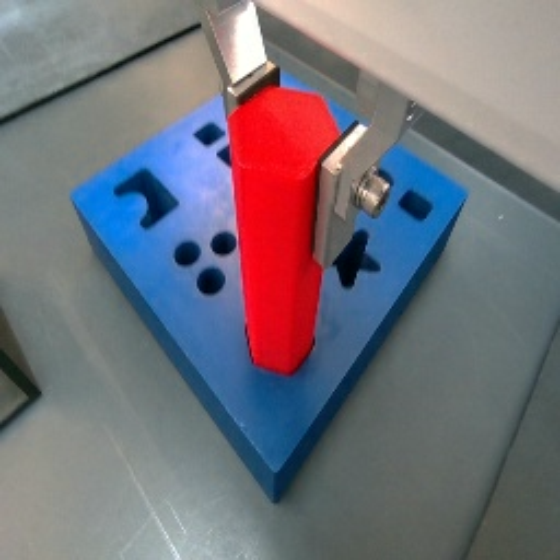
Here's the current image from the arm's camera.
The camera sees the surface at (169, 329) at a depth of twenty-two centimetres.
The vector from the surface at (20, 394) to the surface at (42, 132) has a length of twenty-seven centimetres.
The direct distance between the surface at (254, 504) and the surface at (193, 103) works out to thirty-six centimetres.
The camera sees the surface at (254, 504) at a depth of twenty-two centimetres.
